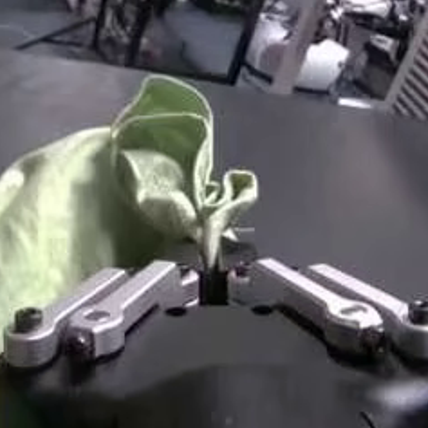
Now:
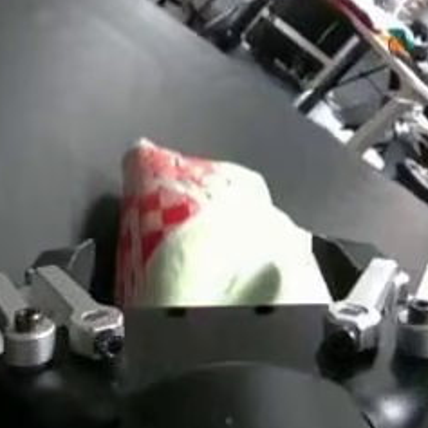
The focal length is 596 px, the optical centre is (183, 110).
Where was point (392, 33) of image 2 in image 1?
out of view
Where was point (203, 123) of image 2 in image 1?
out of view
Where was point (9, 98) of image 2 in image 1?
out of view
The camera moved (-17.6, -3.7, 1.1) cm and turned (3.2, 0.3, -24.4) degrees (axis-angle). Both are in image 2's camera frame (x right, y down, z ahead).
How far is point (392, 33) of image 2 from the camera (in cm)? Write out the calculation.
In image 1: out of view, so can't triangulate
Estimated depth ≈ 189.0 cm
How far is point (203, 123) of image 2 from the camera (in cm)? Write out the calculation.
In image 1: out of view, so can't triangulate
Estimated depth ≈ 42.8 cm
